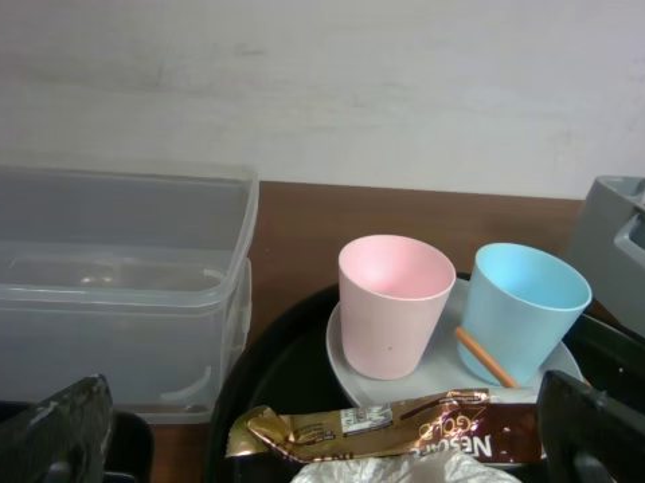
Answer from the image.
- straight-line distance the point at (186, 148) to the point at (480, 290) (centimeters): 45.1
- sensor-to-point at (372, 188) distance (centimeters): 63.0
- depth margin the point at (186, 148) over the point at (273, 460) (centimeters): 34.1
- depth reading for the point at (430, 213) (centimeters): 57.7
